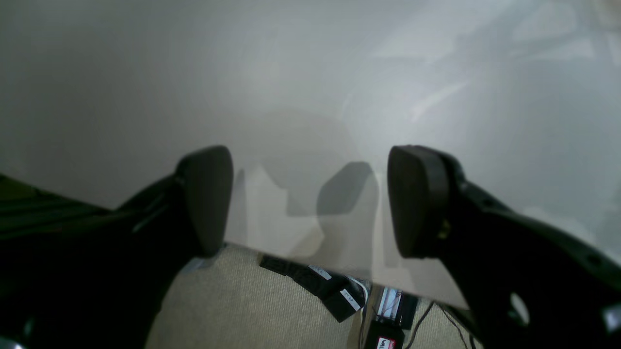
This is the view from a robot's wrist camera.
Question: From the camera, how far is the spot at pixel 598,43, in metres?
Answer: The depth is 0.137 metres.

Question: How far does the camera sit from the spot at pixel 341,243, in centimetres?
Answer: I'd estimate 13.5 centimetres.

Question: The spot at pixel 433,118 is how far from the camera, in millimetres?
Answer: Roughly 136 millimetres.

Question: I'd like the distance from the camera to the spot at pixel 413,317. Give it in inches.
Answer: I'd estimate 31.4 inches.

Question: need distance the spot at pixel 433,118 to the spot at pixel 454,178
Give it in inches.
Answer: Best guess: 3.0 inches.

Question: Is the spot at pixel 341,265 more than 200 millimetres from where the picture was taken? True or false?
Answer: false

